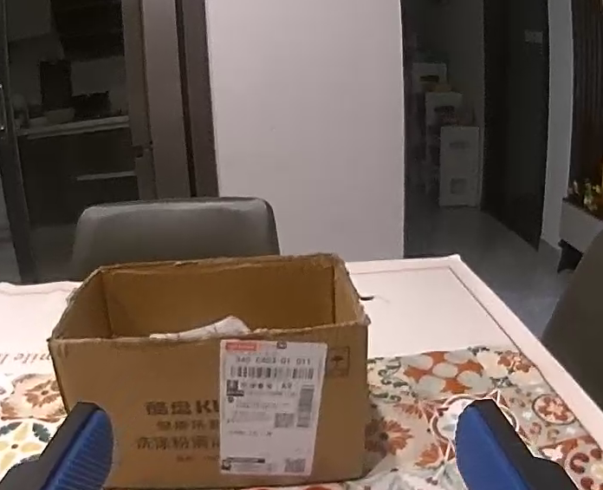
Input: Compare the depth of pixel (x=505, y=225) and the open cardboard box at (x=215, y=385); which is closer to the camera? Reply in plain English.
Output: It's the open cardboard box at (x=215, y=385).
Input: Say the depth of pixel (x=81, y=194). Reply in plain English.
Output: Somewhere near 348 cm.
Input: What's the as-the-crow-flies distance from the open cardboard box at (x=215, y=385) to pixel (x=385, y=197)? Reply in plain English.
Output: I'd say 139 cm.
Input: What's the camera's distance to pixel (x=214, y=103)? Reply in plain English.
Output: The camera is 157 cm from pixel (x=214, y=103).
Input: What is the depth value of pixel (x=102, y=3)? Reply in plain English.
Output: 329 cm, roughly.
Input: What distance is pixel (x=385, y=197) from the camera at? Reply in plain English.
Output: Its depth is about 170 cm.
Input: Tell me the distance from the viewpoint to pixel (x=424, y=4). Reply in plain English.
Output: 389 cm from the camera.
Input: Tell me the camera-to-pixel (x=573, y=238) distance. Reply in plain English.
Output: Close to 244 cm.
